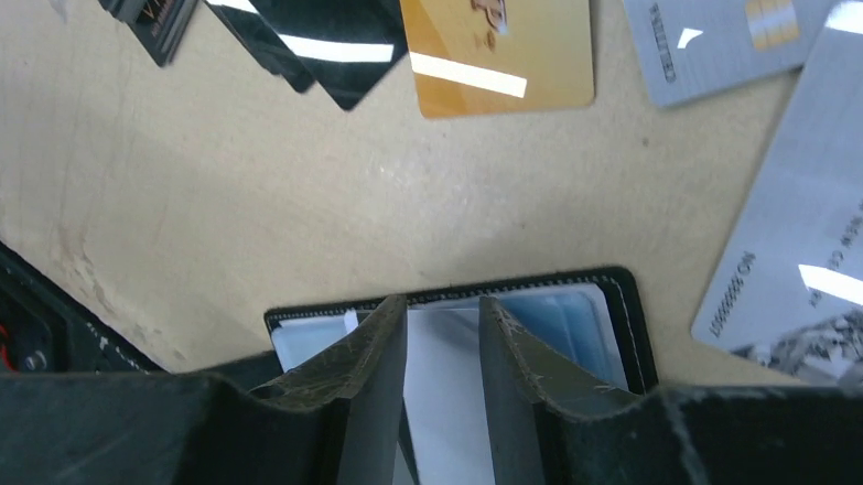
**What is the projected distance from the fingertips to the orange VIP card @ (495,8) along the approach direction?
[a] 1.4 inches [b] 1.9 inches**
[b] 1.9 inches

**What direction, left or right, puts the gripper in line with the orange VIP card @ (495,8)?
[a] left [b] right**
[b] right

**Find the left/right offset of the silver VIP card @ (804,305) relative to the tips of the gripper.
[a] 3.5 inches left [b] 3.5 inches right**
[b] 3.5 inches right

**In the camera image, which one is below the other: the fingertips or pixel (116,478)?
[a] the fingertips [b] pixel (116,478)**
[b] pixel (116,478)

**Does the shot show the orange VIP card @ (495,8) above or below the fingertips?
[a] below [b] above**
[b] above

